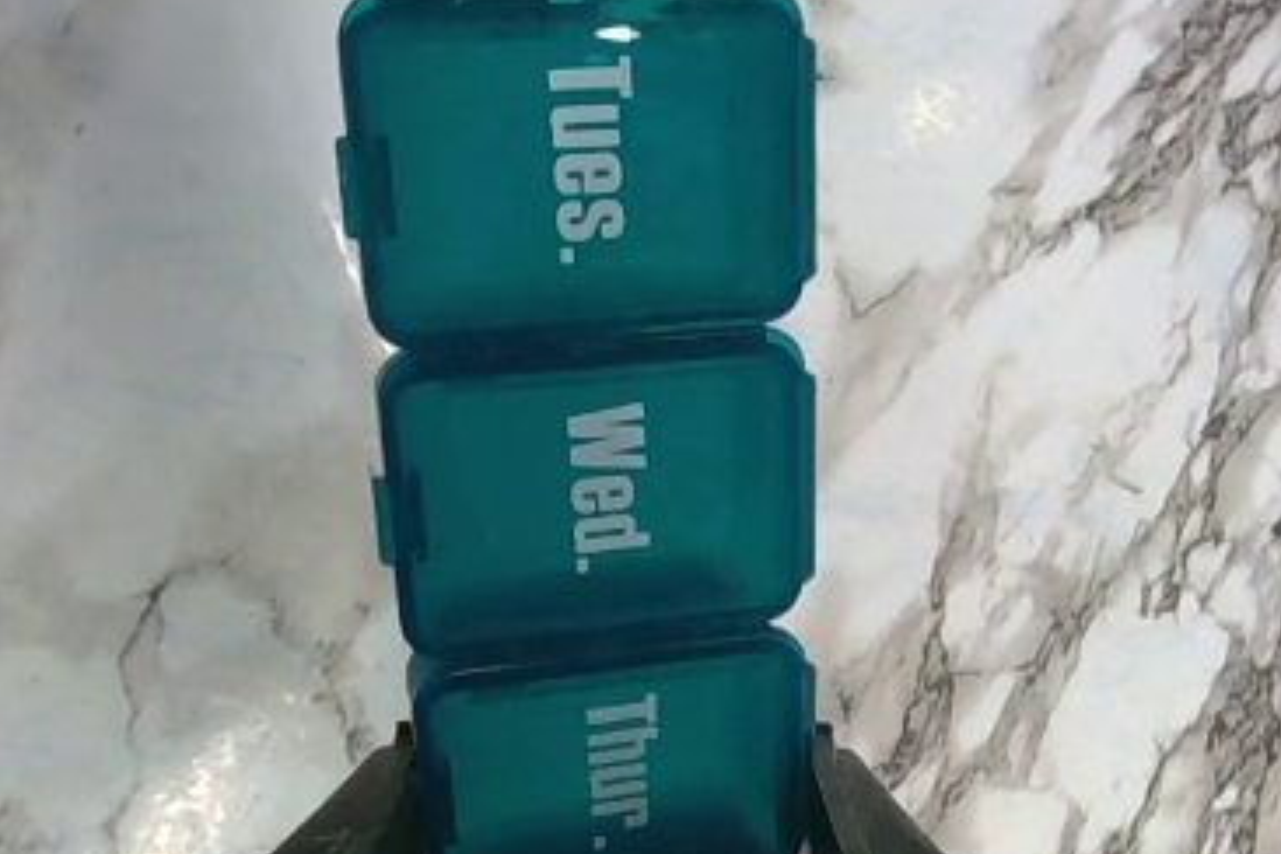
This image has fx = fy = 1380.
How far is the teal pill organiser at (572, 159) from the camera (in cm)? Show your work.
Physical size ≈ 4.2 cm
Edges: (344, 173), (813, 156)
Size in pixels = √((813 - 344)² + (173 - 156)²) = 469 px
Distance = focal length × physical size / size in pixels = 1380 × 4.2 / 469 = 12.4 cm
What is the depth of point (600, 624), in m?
0.132
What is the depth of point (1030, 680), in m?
0.317
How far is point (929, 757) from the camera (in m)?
0.311
